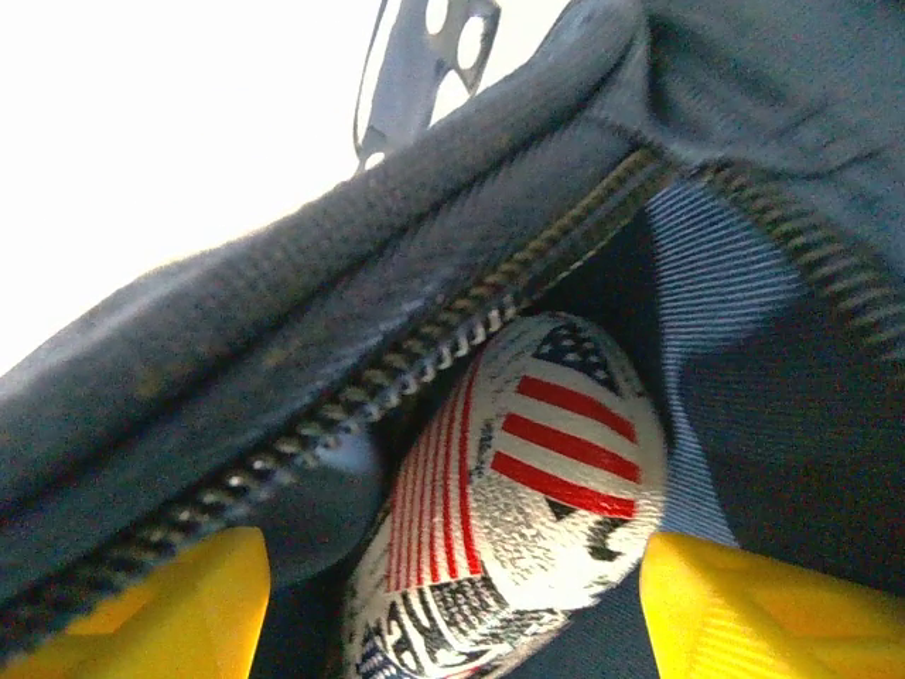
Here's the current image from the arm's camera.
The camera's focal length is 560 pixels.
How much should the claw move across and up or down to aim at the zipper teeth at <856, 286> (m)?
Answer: right: 0.057 m and up: 0.046 m
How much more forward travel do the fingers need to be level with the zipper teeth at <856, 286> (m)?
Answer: 0.007 m
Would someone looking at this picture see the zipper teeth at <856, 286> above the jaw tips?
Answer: yes
